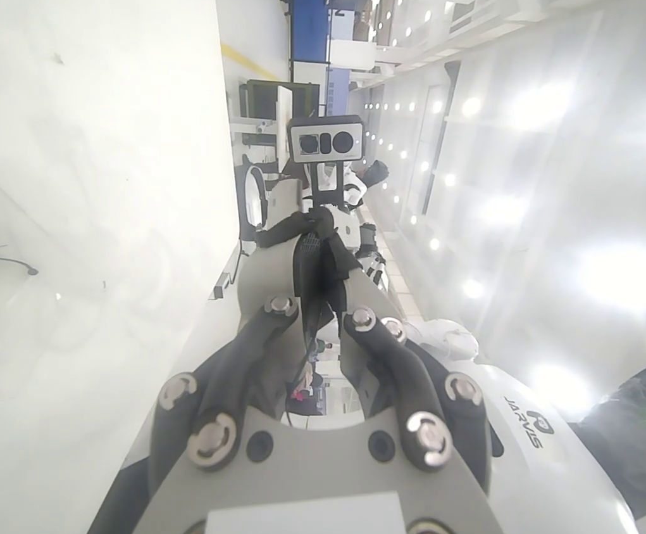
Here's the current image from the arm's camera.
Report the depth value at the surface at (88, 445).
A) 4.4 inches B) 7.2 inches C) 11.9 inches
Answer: C
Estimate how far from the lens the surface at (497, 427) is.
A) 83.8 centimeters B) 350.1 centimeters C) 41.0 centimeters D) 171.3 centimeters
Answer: C
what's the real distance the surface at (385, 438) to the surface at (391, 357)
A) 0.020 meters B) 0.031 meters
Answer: A
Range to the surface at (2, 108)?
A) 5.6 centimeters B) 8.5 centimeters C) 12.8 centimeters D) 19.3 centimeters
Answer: D
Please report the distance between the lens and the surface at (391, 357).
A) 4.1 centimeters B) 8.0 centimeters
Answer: B
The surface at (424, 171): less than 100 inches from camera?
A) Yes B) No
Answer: B
